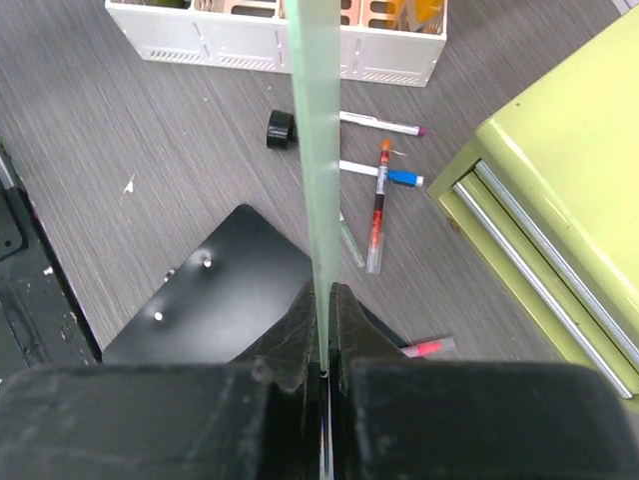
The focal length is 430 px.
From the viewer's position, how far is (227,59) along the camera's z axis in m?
0.480

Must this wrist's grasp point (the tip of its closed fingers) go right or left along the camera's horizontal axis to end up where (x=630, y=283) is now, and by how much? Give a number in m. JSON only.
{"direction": "right", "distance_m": 0.201}

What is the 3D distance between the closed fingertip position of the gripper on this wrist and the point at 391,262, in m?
0.319

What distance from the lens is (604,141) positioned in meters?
0.279

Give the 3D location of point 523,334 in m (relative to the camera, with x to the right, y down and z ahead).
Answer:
(0.215, 0.100, 0.445)

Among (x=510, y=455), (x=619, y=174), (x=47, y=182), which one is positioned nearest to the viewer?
(x=510, y=455)

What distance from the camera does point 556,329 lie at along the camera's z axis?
1.399 feet

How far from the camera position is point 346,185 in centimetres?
47.1

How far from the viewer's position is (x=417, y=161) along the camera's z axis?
47.6cm

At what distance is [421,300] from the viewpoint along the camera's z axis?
1.483 feet

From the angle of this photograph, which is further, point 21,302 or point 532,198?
point 21,302

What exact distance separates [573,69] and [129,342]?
0.454 metres

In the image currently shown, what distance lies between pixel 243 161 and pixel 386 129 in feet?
0.537

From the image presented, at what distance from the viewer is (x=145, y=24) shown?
436 mm

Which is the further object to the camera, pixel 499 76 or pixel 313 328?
pixel 499 76

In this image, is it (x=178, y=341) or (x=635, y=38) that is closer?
(x=635, y=38)

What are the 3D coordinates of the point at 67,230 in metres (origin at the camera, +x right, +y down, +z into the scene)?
(-0.270, -0.010, 0.470)

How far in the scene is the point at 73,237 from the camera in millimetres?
468

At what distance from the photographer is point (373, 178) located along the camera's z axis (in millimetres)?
474

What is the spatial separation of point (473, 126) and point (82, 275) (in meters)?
0.456

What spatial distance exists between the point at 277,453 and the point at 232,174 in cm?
45.1

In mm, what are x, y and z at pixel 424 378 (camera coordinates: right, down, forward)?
(8, 11, 33)

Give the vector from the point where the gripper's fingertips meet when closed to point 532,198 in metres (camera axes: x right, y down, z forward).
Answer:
(0.145, -0.046, 0.144)

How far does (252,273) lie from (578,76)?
0.332 metres

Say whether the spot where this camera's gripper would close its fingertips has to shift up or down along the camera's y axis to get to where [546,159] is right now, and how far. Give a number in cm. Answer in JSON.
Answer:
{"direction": "up", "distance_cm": 7.2}

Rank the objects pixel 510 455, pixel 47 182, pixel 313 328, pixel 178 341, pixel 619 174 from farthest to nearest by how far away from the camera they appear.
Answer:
pixel 47 182, pixel 178 341, pixel 619 174, pixel 313 328, pixel 510 455

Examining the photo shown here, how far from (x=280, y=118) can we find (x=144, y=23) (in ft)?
0.530
